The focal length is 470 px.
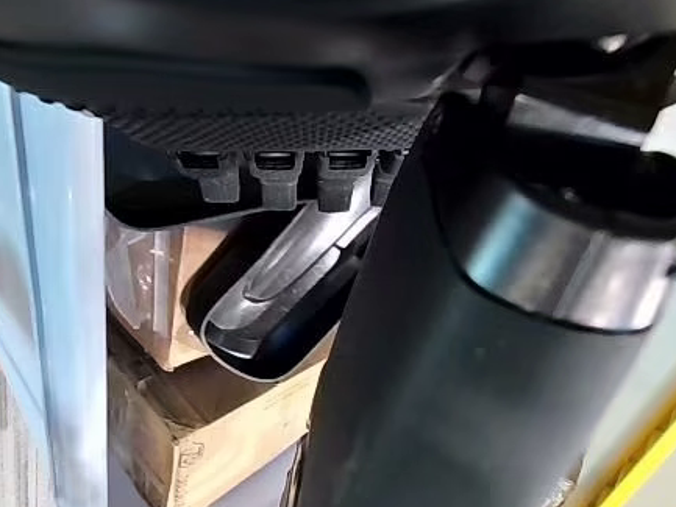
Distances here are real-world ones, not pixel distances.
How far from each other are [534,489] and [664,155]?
47mm

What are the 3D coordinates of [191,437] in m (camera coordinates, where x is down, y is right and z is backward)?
(0.141, -0.113, -0.363)

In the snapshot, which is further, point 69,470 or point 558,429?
point 69,470

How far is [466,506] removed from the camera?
0.072 metres

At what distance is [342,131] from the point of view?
3.29 inches

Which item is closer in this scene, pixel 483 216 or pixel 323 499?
pixel 483 216

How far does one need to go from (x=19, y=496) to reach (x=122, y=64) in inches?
41.09

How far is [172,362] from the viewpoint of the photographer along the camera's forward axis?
36.1 cm

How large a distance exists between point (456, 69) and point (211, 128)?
4.8 cm

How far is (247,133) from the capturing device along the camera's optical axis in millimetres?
85

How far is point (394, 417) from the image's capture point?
6.8 cm

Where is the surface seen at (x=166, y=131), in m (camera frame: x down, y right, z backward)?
(-0.023, -0.032, -0.086)

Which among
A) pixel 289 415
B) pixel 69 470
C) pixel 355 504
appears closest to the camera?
pixel 355 504

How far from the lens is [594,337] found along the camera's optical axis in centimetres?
5.5

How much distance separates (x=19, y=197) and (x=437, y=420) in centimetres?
19.0

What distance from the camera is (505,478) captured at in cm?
6.7

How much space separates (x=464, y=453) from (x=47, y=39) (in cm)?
7.2

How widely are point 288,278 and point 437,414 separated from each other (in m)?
0.306

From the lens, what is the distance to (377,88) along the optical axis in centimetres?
5.7

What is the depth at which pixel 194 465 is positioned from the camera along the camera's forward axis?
389 mm

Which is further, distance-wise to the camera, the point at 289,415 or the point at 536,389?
the point at 289,415

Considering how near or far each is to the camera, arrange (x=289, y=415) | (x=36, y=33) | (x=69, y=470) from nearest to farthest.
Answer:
(x=36, y=33)
(x=69, y=470)
(x=289, y=415)

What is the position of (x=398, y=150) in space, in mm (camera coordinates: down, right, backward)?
(-22, 13, -102)
